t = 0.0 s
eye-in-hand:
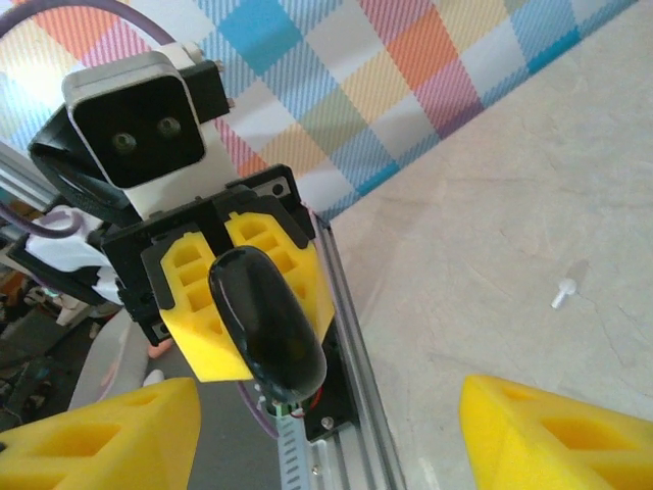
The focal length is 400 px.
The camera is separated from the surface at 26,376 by 2949mm.
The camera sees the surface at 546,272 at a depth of 414mm.
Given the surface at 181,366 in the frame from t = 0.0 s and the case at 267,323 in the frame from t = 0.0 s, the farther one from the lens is the surface at 181,366 in the frame from t = 0.0 s.
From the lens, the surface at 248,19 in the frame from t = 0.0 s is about 550mm away.
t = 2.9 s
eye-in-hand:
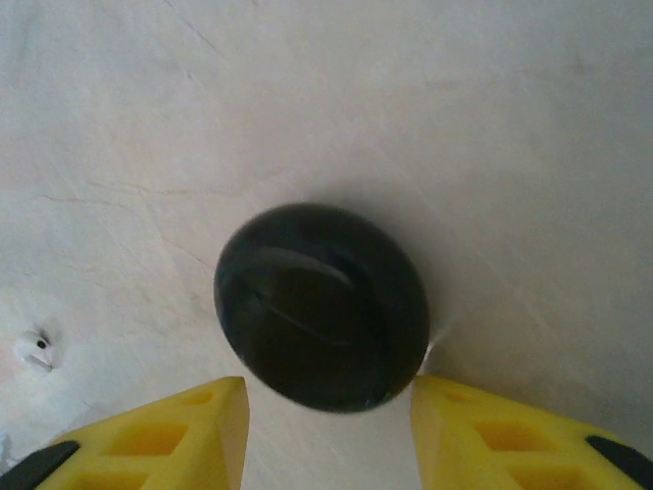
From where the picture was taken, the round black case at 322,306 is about 77mm away.
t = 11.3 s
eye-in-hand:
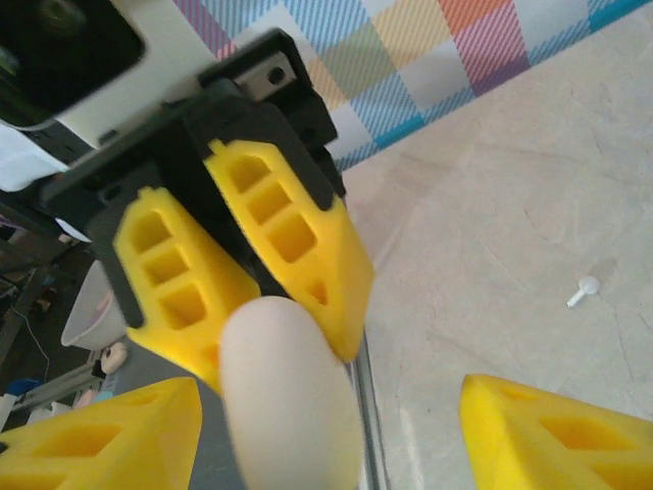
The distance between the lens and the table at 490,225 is 454mm.
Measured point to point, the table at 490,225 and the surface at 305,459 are 432mm apart.
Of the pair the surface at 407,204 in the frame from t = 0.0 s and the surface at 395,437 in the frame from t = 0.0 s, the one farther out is the surface at 407,204 in the frame from t = 0.0 s.
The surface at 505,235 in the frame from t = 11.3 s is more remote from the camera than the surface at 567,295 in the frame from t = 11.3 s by 70mm.
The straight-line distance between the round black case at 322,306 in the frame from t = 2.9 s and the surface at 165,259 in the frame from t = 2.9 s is 81mm.
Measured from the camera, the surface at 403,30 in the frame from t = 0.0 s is 591mm away.
